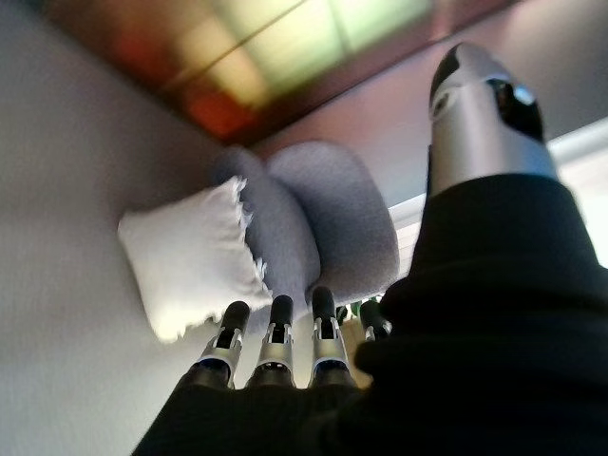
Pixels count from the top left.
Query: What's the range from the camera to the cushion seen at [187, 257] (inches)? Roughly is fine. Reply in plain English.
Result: The camera is separated from the cushion seen at [187, 257] by 32in.
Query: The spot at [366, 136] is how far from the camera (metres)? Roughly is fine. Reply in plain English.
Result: Seen from the camera, the spot at [366, 136] lies at a depth of 1.64m.
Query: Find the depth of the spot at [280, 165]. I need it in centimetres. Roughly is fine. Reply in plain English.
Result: Looking through the camera, the spot at [280, 165] is about 117cm away.
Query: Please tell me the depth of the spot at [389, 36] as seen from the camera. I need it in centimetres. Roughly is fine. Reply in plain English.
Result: The distance from the camera to the spot at [389, 36] is 144cm.
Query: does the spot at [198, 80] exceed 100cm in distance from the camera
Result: yes
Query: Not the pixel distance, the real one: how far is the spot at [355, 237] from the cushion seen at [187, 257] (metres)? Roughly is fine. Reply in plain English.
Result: From the spot at [355, 237] to the cushion seen at [187, 257] it is 0.84m.
